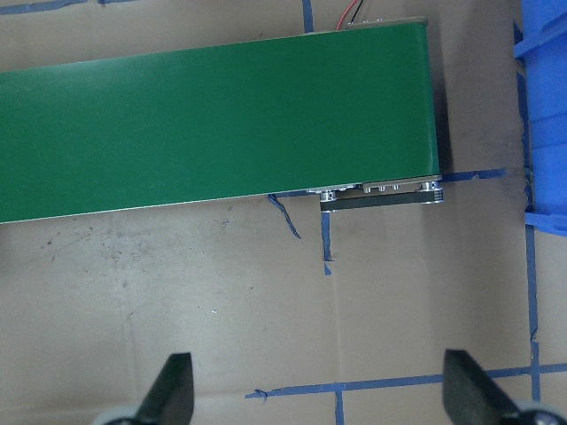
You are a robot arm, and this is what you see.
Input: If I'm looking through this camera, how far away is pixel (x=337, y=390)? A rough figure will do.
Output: Close to 50 centimeters.
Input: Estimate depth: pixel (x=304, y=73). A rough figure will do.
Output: Close to 40 centimeters.
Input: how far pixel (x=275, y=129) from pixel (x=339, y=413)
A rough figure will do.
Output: Around 35 centimeters, point to point.
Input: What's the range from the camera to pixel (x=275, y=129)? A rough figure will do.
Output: About 41 centimeters.
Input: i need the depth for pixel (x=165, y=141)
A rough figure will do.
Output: Roughly 41 centimeters from the viewpoint.
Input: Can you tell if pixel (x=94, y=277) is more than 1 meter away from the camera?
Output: No
